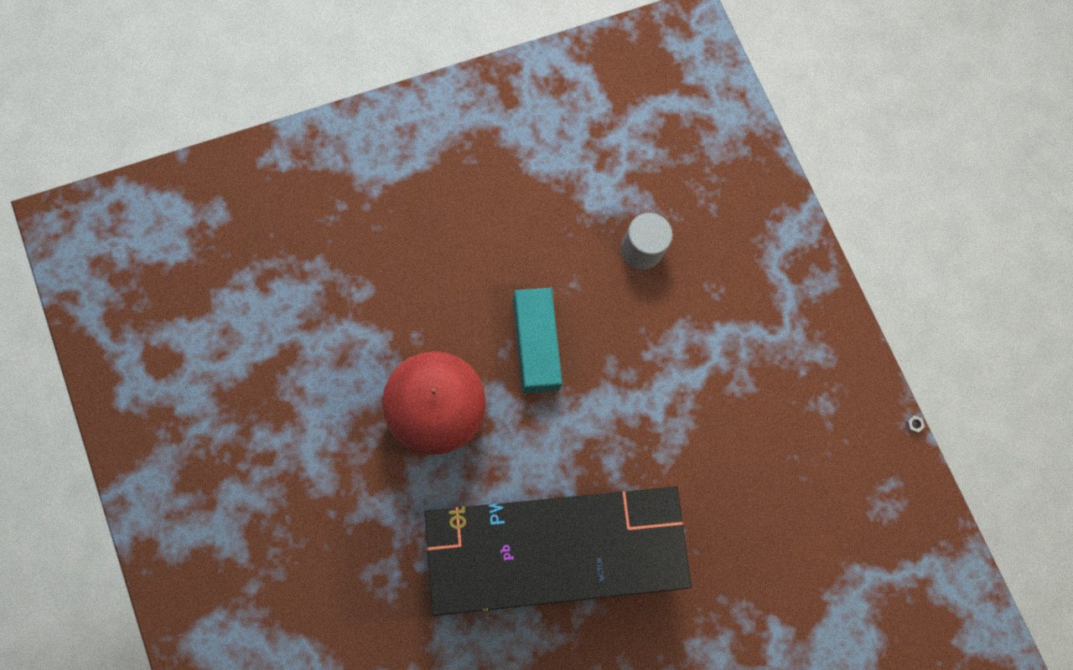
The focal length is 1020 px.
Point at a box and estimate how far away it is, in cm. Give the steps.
Location: (556, 550)
Opposite edges: (428, 563), (684, 536)
Span in pixels = sqrt((684 - 428)^2 + (563 - 536)^2) = 257 px
Actual span: about 19.1 cm
Depth = focal length * actual span / span in pixels = 1020 * 19.1 / 257 = 75.8 cm
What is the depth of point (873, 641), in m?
0.831
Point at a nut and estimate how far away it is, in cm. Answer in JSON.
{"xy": [918, 421], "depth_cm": 88.0}
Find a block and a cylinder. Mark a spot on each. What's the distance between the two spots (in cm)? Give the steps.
Block: at (536, 341), depth: about 84.3 cm
Cylinder: at (646, 240), depth: about 86.1 cm
Offset across the image: about 12.5 cm
Depth offset = 86.1 - 84.3 = 1.8 cm
Distance = sqrt(offset across the image^2 + depth offset^2) = sqrt(12.5^2 + 1.8^2) = 12.6 cm
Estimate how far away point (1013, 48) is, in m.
1.839
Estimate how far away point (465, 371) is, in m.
0.794
